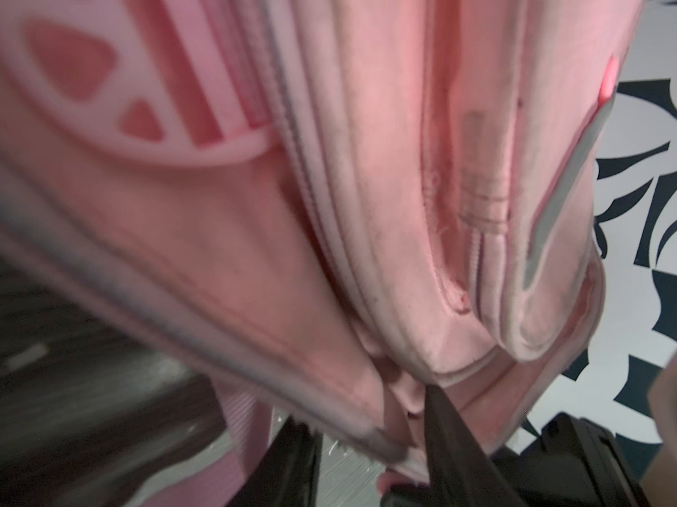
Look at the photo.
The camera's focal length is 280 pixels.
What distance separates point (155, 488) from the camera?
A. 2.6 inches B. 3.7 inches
B. 3.7 inches
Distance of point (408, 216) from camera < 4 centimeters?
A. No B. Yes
A. No
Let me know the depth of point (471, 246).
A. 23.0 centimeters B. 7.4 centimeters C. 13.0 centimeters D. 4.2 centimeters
B. 7.4 centimeters
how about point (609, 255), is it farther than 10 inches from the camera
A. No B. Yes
B. Yes
